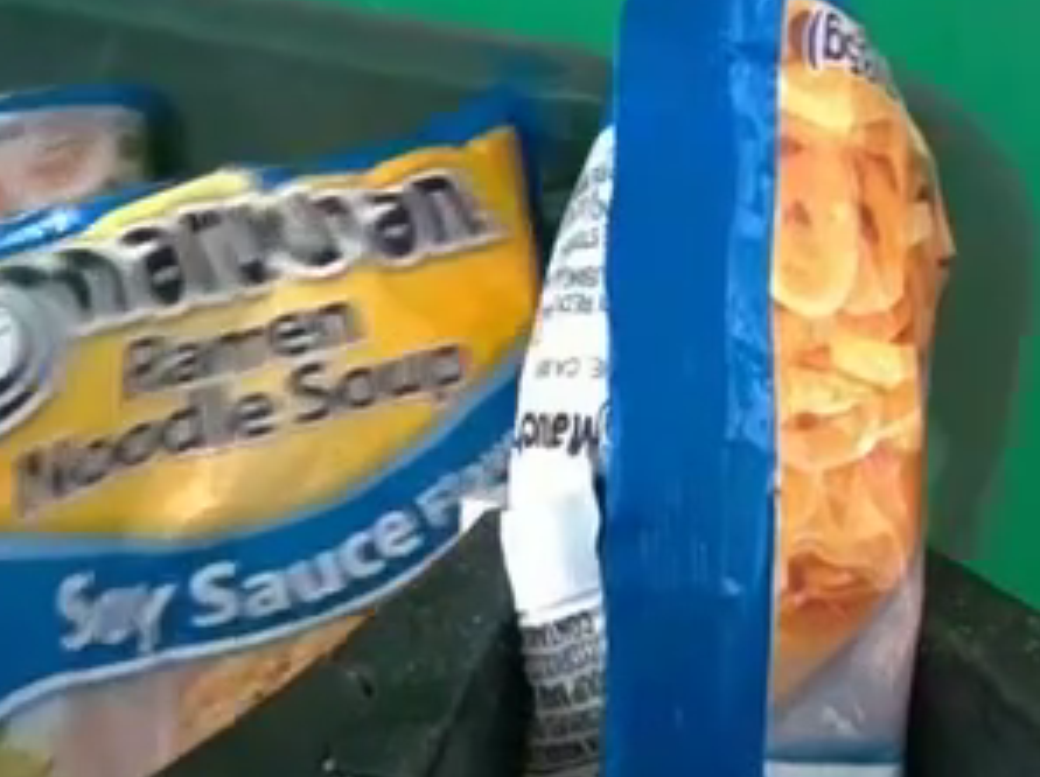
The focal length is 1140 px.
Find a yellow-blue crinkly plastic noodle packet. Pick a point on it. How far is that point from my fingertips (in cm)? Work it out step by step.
Where the fingertips would meet: at (685, 559), depth ≈ 11.0 cm
Yellow-blue crinkly plastic noodle packet: at (775, 215), depth ≈ 8.0 cm
Ahead = object depth - fingertip depth = 8.0 - 11.0 = -3.0 cm
Right of the fingertips ≈ 0.4 cm
Down from the fingertips ≈ -2.9 cm
Distance = √(ahead² + right² + down²) = √((-3.0)² + 0.4² + (-2.9)²) = 4.2 cm
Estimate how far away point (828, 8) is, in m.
0.087
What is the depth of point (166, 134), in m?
0.208
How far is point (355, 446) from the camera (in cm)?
15.5
